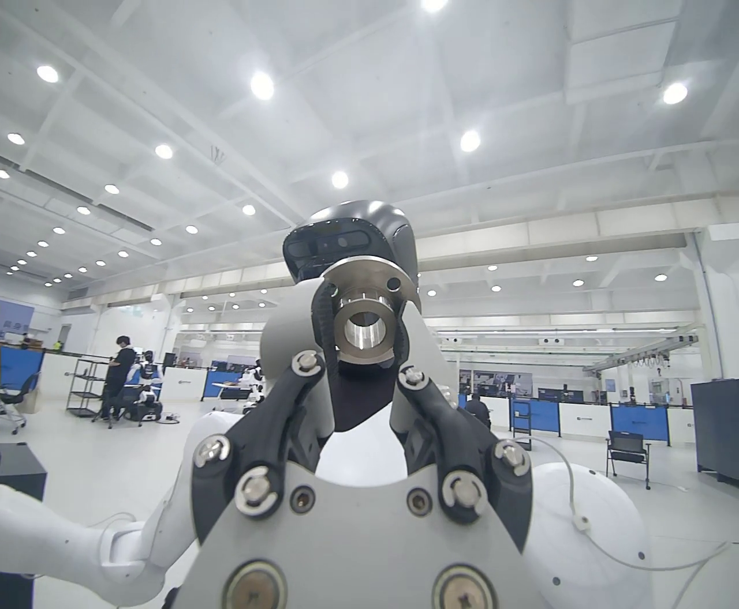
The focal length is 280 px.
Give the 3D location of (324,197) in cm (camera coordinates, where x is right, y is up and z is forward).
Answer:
(-70.7, 219.3, 542.5)

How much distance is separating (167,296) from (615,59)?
9623 millimetres

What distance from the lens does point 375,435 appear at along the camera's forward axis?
30.0 cm

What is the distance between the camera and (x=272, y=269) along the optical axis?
753.8 cm

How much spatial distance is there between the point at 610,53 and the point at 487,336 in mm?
6295

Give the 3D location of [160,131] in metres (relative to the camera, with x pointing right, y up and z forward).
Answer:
(-3.160, 2.795, 4.135)

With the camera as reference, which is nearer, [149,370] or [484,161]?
[484,161]

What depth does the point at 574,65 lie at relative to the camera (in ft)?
10.340

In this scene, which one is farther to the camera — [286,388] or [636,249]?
[636,249]

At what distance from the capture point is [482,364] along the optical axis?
7849 mm

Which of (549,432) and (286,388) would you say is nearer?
(286,388)

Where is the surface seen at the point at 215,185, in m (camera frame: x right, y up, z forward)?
(-2.775, 2.346, 5.170)

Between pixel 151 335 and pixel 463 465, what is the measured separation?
8.423 metres

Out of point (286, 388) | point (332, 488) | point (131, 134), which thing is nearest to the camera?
point (332, 488)

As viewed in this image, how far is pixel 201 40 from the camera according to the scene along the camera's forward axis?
3025 millimetres

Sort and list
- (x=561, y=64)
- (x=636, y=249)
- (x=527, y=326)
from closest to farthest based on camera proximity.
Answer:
(x=561, y=64) < (x=636, y=249) < (x=527, y=326)

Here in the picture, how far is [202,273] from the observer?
7505mm

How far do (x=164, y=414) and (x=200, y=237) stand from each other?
162.55 inches

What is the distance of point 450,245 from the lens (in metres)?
6.151

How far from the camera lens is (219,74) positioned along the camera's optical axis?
3387 millimetres

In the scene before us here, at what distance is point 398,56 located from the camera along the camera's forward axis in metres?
3.289

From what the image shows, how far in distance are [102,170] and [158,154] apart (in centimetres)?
134.4

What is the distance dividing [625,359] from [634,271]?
2.201m
